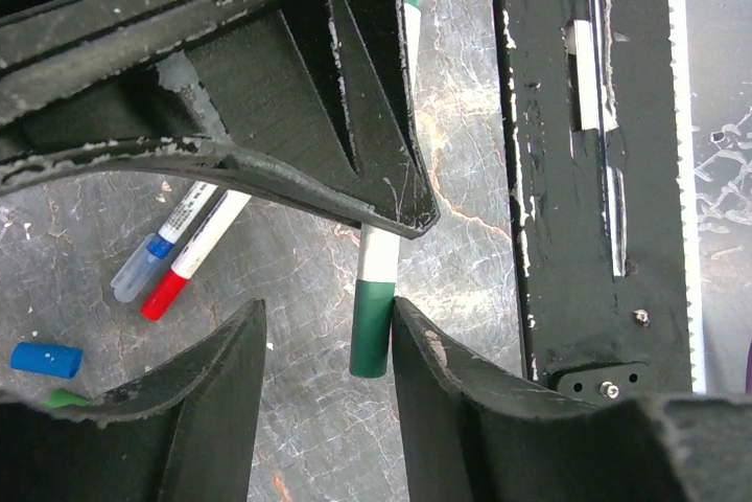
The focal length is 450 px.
Relative to the gripper, how far over to the left or right is the blue cap @ (51, 360)? Measure in cm.
I'd say 15.1 cm to the left.
tcp to the blue cap @ (51, 360) along the approach axis, how far
Measure in cm.
Roughly 3.0 cm ahead of the tips.
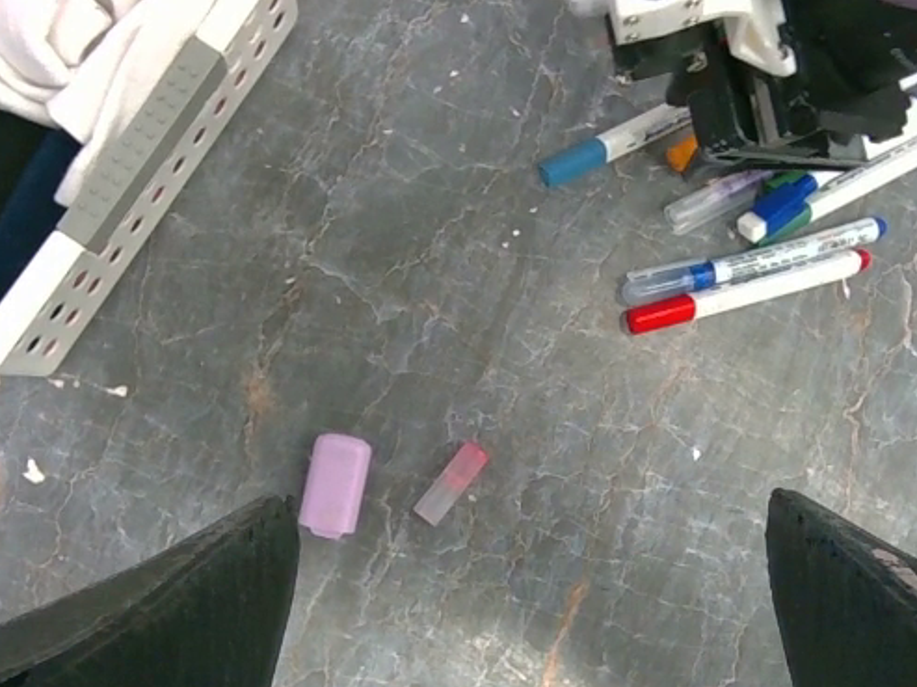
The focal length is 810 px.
Relative to the gripper, how far over to the left or right is the pink highlighter @ (343, 453)? Measure in cm.
I'd say 7.9 cm to the left.
tcp to the blue cap @ (583, 155) along the approach axis, how far
Measure in cm.
Roughly 24.2 cm ahead of the tips.
